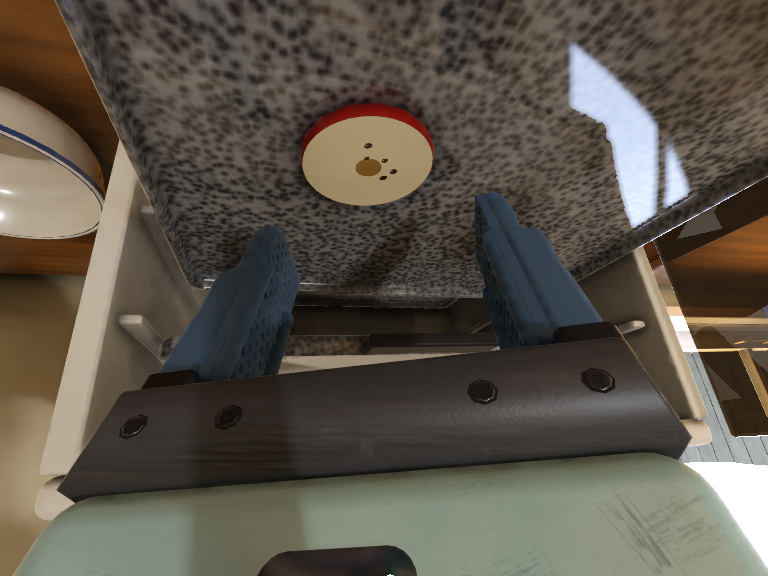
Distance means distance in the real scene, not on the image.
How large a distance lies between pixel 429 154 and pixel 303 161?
52 mm

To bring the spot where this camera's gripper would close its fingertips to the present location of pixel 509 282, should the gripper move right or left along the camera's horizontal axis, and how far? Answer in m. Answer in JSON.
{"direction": "right", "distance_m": 0.034}

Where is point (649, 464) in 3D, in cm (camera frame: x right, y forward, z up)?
(3.4, 4.8, -2.2)

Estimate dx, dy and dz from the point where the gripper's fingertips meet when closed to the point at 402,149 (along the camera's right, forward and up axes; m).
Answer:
(0.009, 0.000, 0.037)

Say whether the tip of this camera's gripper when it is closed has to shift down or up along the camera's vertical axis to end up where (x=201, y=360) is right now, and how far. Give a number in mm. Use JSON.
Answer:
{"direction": "down", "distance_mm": 37}

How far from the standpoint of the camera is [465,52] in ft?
0.406

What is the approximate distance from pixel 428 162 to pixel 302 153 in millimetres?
53

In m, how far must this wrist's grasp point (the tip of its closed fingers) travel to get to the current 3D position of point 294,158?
0.053

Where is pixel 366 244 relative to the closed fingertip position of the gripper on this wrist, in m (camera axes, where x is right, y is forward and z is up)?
(-0.010, 0.085, 0.008)

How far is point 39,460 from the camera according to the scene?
444 mm

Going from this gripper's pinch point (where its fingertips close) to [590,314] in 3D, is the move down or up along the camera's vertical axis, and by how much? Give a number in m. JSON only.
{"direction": "down", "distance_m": 0.025}

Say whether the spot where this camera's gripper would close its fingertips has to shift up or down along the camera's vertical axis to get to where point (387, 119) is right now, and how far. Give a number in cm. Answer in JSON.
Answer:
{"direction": "up", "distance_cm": 4.3}

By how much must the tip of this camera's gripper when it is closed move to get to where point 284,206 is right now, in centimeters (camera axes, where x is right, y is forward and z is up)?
(-5.0, 4.1, 2.3)

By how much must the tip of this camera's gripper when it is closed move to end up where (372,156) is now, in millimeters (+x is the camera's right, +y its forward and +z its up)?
(-3, 3, 35)

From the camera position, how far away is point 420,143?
0.493ft

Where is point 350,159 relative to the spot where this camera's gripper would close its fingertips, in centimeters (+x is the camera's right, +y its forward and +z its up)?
(-1.3, 0.3, 3.4)

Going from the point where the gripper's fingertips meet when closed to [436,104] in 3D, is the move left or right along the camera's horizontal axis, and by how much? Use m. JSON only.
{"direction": "right", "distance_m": 0.021}

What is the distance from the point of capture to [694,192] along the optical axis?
0.212m

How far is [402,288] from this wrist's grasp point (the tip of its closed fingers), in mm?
150

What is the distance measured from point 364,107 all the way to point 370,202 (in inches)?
2.11
